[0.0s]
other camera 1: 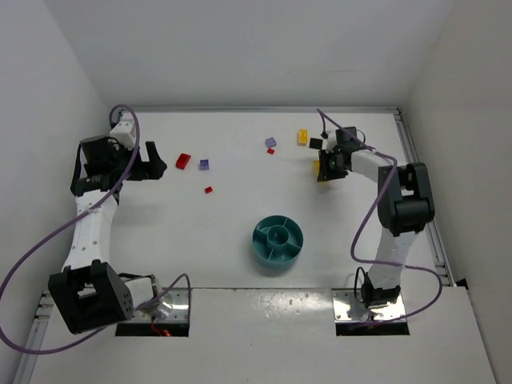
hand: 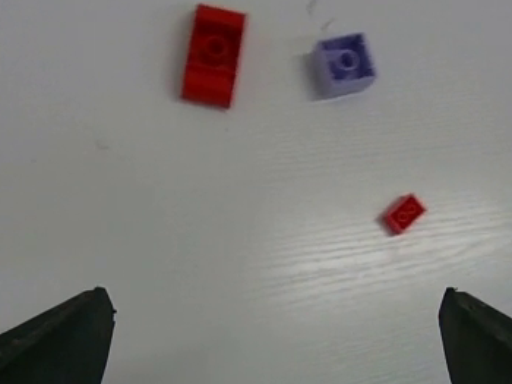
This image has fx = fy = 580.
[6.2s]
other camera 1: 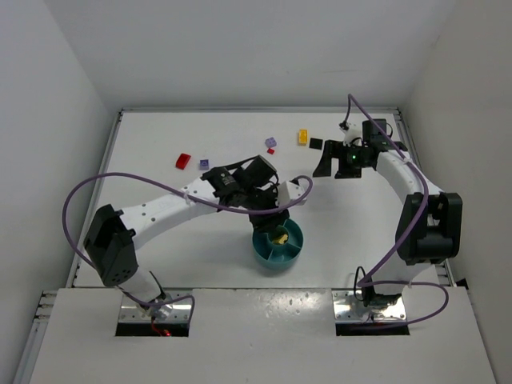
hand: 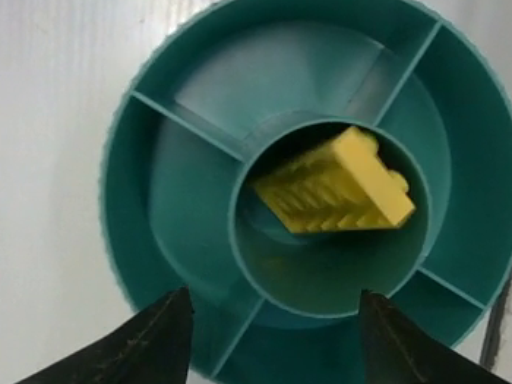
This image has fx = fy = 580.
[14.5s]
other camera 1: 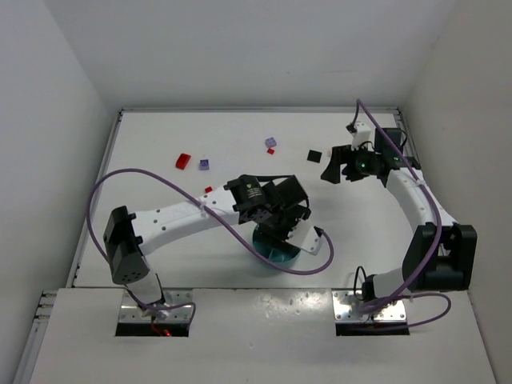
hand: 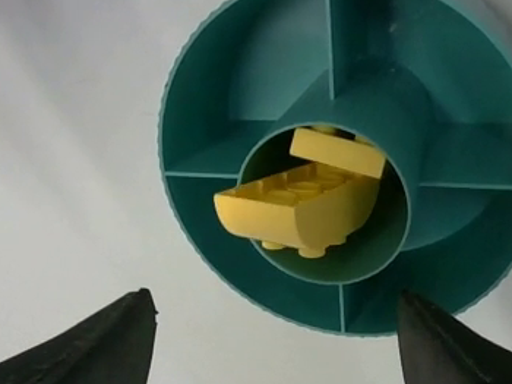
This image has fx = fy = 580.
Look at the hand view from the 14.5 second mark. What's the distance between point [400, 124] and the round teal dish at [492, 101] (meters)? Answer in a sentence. Point [400, 124] and the round teal dish at [492, 101] are 0.072 meters apart.
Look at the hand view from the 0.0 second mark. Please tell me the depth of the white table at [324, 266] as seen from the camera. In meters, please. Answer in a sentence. The image puts the white table at [324, 266] at a depth of 0.357 meters.
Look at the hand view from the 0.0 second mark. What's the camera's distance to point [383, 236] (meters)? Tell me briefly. Point [383, 236] sits 0.365 meters from the camera.
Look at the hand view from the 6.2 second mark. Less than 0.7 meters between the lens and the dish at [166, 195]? yep
